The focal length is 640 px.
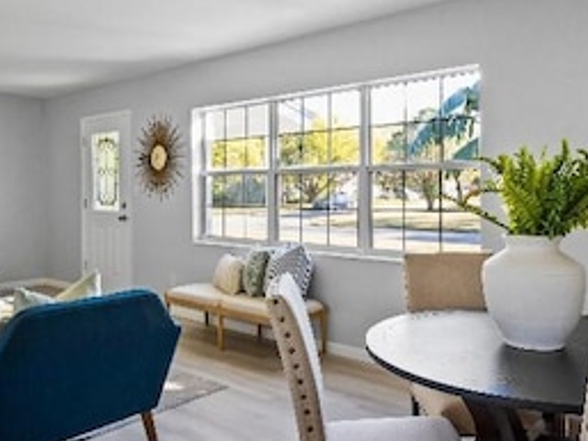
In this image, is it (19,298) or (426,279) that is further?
(19,298)

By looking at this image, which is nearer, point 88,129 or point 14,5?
point 14,5

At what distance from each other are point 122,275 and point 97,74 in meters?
2.06

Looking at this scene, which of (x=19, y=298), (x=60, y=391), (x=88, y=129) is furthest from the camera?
(x=88, y=129)

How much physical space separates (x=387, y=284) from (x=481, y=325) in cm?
205

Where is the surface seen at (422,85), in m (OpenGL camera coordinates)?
(0.84, 0.90, -4.21)

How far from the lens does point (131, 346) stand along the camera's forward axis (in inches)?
106

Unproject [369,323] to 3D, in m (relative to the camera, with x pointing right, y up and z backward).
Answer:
(0.51, -0.69, -4.44)

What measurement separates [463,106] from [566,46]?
2.39ft

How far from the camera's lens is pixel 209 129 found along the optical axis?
18.8 ft

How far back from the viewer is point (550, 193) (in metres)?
2.00

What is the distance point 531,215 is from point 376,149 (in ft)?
8.24

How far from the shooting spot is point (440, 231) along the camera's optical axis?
13.7ft

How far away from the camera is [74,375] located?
252 centimetres

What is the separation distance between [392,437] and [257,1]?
2.80 metres

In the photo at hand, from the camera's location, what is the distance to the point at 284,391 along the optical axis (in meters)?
3.78

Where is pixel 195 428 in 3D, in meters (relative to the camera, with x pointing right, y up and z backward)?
(-0.49, -1.03, -3.25)

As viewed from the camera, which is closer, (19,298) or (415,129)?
(19,298)

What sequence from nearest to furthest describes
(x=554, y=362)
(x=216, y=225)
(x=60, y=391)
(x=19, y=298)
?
1. (x=554, y=362)
2. (x=60, y=391)
3. (x=19, y=298)
4. (x=216, y=225)

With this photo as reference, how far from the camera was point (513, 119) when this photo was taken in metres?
3.67

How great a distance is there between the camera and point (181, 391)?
378cm

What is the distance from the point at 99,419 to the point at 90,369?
0.26 m

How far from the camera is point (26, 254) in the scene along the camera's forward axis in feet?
25.2
